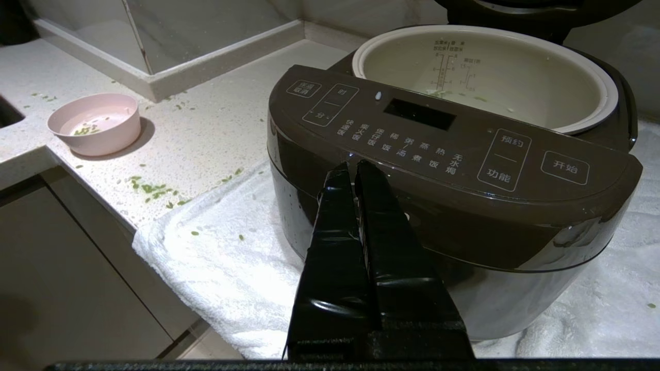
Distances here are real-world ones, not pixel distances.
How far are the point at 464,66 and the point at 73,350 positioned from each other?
100.2cm

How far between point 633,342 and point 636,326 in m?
0.019

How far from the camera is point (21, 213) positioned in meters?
0.543

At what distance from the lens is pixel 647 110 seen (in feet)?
1.699

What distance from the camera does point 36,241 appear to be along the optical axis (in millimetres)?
581

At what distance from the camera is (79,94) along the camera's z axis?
621 mm

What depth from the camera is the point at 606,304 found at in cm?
32.1

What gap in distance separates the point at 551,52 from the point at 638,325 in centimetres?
28.2

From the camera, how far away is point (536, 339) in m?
0.291

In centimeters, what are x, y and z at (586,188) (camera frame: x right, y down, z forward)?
(12.9, -0.1, 16.4)

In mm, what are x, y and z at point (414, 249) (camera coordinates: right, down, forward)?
(24, 16, 92)

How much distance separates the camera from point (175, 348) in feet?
3.485

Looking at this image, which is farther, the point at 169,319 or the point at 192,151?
the point at 169,319

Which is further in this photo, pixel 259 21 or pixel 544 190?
pixel 259 21

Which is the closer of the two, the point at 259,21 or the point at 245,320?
the point at 245,320

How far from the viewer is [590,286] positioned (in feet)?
1.098

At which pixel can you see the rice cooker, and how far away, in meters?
[443,205], 0.167 meters

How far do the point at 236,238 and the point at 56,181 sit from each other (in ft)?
1.322
